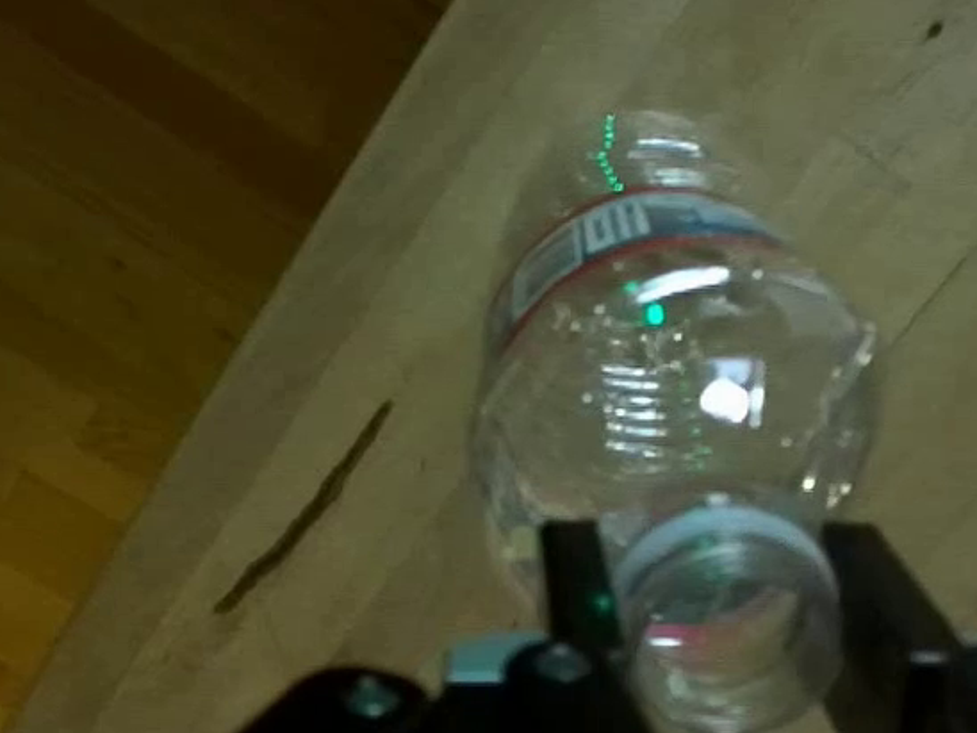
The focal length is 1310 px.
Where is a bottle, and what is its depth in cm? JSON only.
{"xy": [674, 411], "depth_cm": 17.6}
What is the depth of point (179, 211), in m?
1.26
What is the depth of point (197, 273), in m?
1.29
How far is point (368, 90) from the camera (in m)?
1.21
